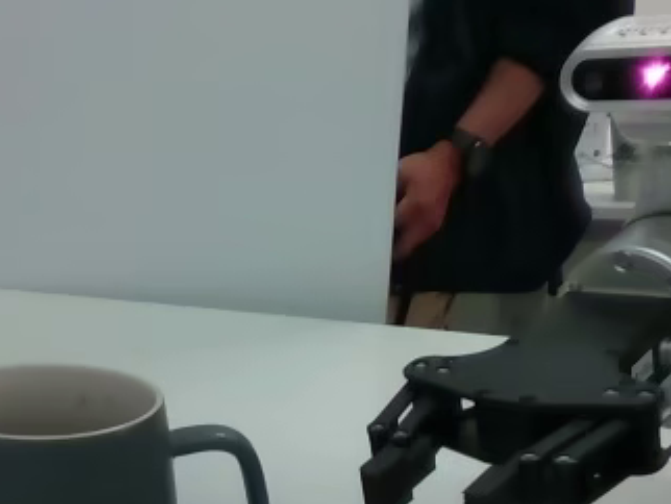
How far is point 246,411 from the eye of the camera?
692mm

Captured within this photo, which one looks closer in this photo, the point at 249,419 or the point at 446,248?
the point at 249,419

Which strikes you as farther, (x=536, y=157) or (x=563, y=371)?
(x=536, y=157)

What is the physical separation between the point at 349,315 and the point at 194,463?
33.8 cm

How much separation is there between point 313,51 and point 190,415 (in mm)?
320

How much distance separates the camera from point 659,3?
73.58 inches

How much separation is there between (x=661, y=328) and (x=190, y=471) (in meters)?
0.253

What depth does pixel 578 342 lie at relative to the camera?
42.5 cm

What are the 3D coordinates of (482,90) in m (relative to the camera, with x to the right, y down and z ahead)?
(0.131, -0.146, 1.183)

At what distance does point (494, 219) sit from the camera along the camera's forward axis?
120.1 cm

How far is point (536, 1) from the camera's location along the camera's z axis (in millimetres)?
1174

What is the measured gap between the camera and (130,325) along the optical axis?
0.861 m

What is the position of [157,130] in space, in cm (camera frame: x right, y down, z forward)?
(-12.8, -8.8, 90.9)

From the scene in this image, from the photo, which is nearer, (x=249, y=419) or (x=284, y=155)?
(x=249, y=419)

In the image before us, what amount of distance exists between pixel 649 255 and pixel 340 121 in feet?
1.556

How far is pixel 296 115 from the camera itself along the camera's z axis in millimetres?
904

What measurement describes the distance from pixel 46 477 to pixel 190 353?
0.434m

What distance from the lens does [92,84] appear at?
90.4cm

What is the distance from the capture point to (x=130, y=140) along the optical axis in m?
0.912

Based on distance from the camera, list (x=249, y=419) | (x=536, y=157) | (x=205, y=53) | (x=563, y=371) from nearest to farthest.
(x=563, y=371), (x=249, y=419), (x=205, y=53), (x=536, y=157)

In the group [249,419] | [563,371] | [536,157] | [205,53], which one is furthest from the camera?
[536,157]

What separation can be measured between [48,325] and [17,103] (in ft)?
0.567

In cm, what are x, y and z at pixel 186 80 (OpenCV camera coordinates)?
(-10.5, -12.2, 90.1)
